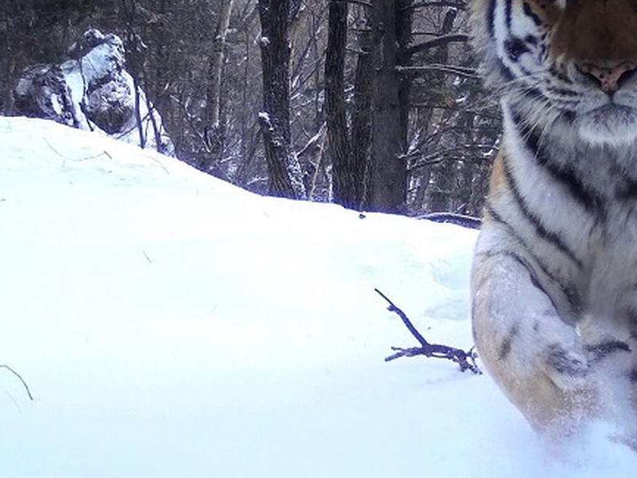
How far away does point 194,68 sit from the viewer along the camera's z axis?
79.8ft

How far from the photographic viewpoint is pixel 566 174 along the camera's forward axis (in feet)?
7.37

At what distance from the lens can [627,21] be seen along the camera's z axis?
6.77 feet

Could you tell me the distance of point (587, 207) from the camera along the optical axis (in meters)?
2.23

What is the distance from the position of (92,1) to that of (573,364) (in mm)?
18751

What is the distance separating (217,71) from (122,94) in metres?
2.94

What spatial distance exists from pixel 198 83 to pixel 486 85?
71.9 ft

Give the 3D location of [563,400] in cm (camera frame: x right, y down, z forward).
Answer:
(51, 34, 199)

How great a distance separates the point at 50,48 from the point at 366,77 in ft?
32.6

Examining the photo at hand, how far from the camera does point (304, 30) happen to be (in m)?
25.8

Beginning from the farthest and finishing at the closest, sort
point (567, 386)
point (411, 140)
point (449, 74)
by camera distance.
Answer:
1. point (411, 140)
2. point (449, 74)
3. point (567, 386)

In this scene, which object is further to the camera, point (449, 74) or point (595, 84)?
point (449, 74)

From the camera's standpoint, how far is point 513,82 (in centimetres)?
236

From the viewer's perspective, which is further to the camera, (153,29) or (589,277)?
(153,29)

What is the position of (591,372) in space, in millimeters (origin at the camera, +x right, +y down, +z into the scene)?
(593, 289, 2072)

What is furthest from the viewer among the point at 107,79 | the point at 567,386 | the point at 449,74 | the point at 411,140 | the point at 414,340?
the point at 411,140

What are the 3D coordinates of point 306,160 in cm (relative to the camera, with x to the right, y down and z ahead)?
(-25, -159, 1927)

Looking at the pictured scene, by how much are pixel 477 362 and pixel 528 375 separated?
93 centimetres

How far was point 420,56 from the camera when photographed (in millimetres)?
12418

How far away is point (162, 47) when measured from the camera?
2084 centimetres

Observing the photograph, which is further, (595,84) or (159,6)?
(159,6)

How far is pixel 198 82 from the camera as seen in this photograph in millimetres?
23936

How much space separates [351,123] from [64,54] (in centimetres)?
866
